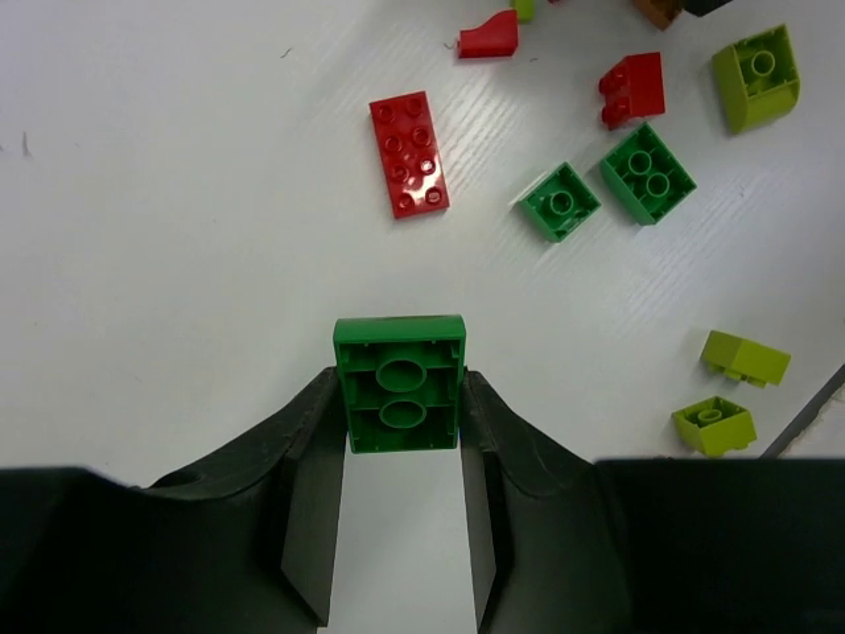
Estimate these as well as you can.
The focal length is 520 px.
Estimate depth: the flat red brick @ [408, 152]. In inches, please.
11.1 in
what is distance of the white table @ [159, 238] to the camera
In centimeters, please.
29.8 cm
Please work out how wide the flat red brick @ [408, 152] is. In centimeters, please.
3.2 cm
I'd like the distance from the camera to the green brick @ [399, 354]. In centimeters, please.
13.1 cm
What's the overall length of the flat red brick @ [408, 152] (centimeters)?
6.4 cm
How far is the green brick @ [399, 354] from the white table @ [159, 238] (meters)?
0.230 m
